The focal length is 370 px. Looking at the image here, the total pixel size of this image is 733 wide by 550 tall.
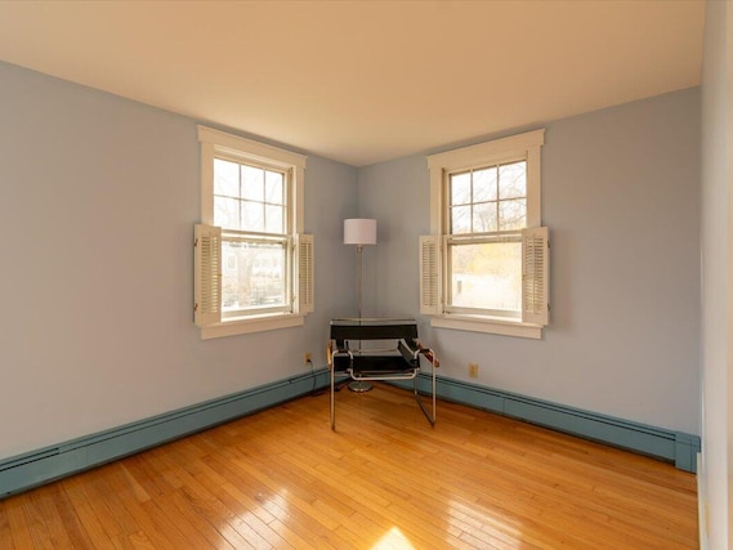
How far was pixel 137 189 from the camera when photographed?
2553 millimetres

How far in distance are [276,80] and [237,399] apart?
2.44 meters

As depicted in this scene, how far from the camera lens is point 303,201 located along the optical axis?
3.67 meters

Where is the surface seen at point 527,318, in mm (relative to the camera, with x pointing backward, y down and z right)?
(-3007, 347, 1277)

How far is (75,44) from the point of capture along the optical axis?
192cm

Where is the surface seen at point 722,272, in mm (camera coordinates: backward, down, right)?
(-735, -5, 684)

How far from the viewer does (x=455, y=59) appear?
2.08 m

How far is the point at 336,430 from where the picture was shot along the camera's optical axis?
2932mm

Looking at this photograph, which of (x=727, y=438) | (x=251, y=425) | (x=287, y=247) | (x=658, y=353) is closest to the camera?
(x=727, y=438)

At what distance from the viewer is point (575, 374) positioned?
286 cm

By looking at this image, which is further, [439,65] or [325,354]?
[325,354]

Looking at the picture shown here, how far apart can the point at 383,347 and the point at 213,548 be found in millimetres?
2509

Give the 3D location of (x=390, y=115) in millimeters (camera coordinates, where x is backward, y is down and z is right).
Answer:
(-2816, -1199, 181)

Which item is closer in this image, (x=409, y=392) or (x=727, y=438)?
(x=727, y=438)

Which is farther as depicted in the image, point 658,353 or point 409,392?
point 409,392

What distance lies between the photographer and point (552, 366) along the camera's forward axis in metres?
2.96

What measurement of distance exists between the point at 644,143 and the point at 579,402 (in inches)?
73.9

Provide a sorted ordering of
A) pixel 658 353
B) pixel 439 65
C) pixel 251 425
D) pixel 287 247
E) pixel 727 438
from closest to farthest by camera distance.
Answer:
pixel 727 438 < pixel 439 65 < pixel 658 353 < pixel 251 425 < pixel 287 247

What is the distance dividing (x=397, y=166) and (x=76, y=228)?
2.79 metres

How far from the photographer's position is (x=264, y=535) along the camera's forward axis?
1.81 metres

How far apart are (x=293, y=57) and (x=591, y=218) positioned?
2.31 m

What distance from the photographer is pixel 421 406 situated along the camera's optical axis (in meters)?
3.29

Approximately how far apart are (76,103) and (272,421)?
262cm
